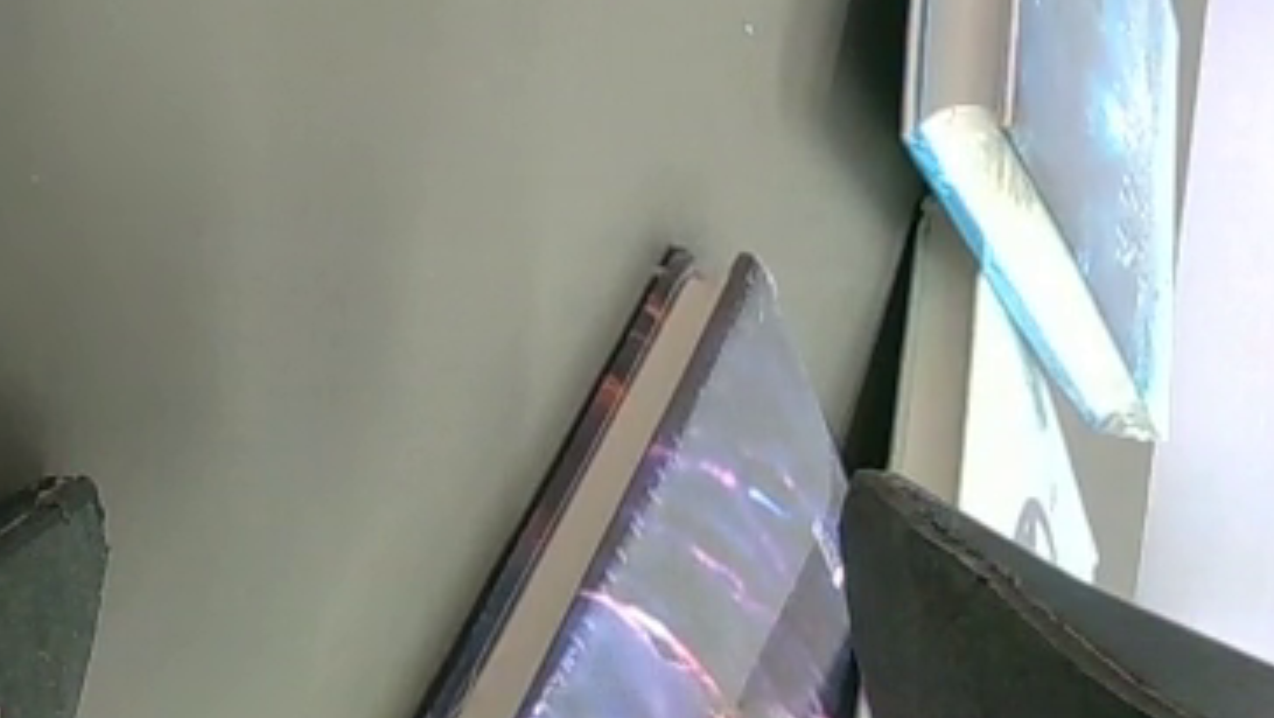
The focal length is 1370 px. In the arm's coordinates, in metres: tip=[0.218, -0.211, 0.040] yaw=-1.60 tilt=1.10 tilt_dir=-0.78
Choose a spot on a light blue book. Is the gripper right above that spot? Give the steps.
Light blue book: pixel (1044, 40)
Where the gripper would land: (246, 462)
Gap right in the picture: about 0.201 m
Gap up in the picture: about 0.057 m
Picture right, in the arm's axes = (cos(yaw), sin(yaw)) = (cos(-1.60), sin(-1.60)) = (-0.029, -1.000)
Picture up, in the arm's axes = (-sin(yaw), cos(yaw)) = (1.000, -0.029)
Move = gap right * picture right + gap up * picture up = 0.201 * (-0.029, -1.000) + 0.057 * (1.000, -0.029) = (0.051, -0.203) m
Target = tip + move = (0.218, -0.211) + (0.051, -0.203) = (0.269, -0.414) m
Distance to move = sqrt(0.051^2 + (-0.203)^2) = 0.209 m
Lined up (within 0.02 m)? 0.209 >= 0.02, so no
